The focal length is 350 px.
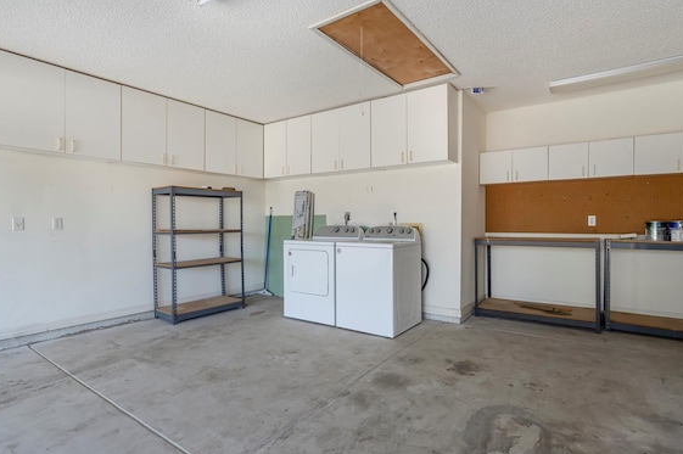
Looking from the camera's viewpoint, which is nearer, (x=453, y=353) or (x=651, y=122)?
(x=453, y=353)

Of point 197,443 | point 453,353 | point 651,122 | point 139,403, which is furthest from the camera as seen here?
point 651,122

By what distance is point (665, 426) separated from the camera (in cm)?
192

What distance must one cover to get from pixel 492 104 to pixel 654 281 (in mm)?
2750

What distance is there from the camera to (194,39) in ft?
9.67

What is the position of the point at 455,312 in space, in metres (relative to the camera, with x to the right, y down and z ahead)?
(1.34, 0.99, 4.02)

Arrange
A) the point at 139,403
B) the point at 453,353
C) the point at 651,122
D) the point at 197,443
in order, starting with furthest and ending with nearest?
1. the point at 651,122
2. the point at 453,353
3. the point at 139,403
4. the point at 197,443

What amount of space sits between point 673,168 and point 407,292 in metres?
2.99

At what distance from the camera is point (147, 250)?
4442mm

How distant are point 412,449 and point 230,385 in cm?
142

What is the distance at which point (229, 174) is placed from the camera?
511cm

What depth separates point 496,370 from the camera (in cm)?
272

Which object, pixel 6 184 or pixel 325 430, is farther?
pixel 6 184

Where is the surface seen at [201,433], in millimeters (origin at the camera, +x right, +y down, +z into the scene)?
(-788, 1174, 2019)

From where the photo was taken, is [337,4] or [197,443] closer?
[197,443]

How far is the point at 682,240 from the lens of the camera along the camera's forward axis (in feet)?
10.9

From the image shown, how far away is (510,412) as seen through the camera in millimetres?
2128

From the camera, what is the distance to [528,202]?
4.41m

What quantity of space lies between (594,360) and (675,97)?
295 cm

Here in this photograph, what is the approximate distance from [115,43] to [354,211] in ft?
10.0

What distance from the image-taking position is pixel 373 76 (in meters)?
3.62

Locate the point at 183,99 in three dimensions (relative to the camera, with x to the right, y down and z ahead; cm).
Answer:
(-193, -157, 440)

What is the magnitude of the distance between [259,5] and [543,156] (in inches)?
136
